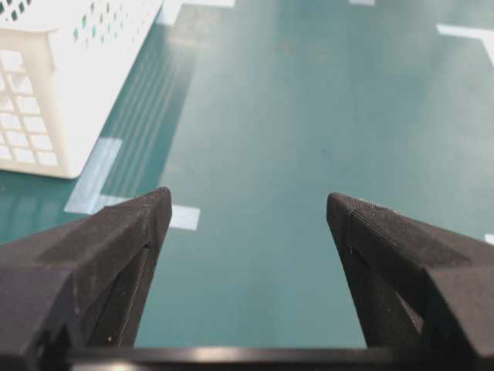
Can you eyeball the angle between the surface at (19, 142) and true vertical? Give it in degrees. 2
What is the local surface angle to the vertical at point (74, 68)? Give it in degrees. 4
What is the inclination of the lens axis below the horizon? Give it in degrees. 48
